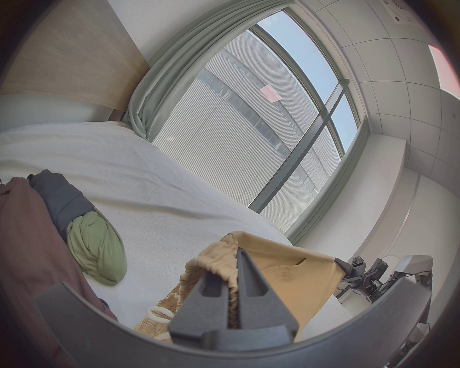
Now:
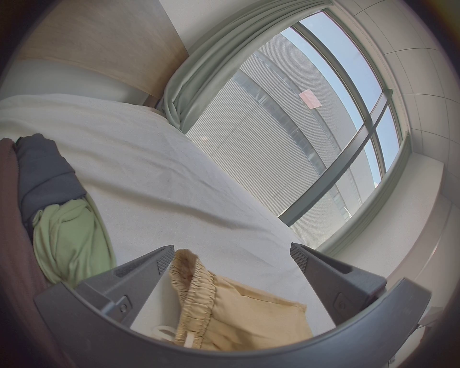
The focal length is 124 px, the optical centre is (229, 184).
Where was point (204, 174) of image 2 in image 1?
[173, 178]
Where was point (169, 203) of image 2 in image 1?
[149, 205]
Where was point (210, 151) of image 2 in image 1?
[177, 155]
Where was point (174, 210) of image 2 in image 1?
[154, 210]
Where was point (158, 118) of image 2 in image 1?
[126, 132]
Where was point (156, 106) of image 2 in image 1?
[121, 119]
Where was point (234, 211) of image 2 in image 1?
[202, 206]
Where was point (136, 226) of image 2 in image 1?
[131, 224]
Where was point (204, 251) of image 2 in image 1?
[180, 236]
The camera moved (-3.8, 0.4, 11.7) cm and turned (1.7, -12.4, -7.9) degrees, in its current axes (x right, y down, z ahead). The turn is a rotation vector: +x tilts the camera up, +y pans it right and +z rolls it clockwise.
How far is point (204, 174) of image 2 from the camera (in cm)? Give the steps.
Match in image 1: (173, 178)
Lens distortion: small
Without the rotation = (173, 178) rotated by (-1.7, 12.4, 7.9) degrees = (204, 177)
Shift in y = 177 - 174 = 3 px, too small to triangulate
Estimated depth: about 57.6 cm
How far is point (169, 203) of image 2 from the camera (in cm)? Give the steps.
Match in image 1: (149, 205)
Lens distortion: too large to triangulate
Estimated depth: about 26.5 cm
